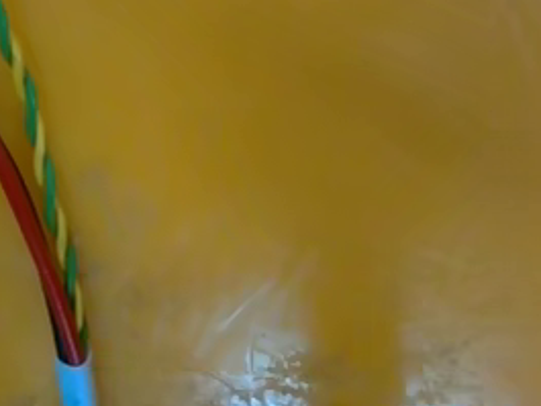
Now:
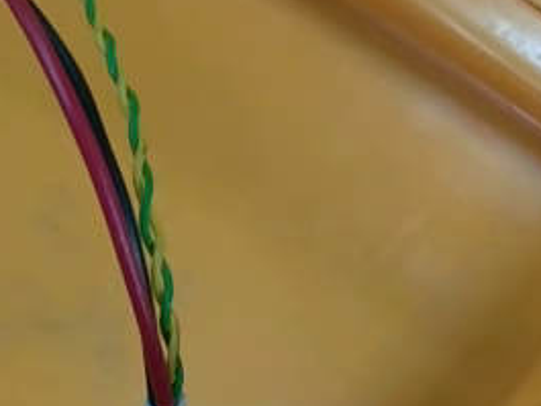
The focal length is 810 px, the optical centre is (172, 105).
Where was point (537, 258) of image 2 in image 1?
out of view
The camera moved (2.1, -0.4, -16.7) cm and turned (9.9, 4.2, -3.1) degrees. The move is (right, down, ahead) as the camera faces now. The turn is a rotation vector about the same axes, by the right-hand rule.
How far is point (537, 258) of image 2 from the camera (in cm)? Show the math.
Same point in image 1: out of view, so can't triangulate
Depth: about 27.0 cm
